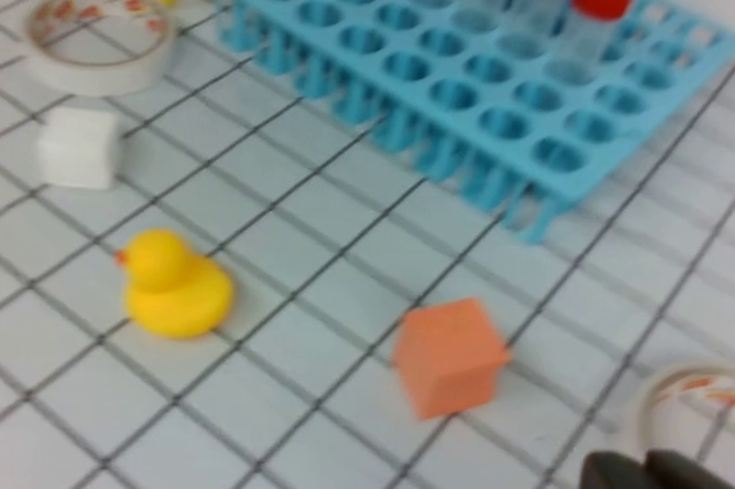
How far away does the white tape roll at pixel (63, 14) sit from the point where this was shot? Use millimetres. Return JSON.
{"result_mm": 527}

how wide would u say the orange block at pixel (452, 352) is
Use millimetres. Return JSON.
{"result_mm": 47}

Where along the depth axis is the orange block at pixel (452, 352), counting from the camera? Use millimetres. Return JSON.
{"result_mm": 341}

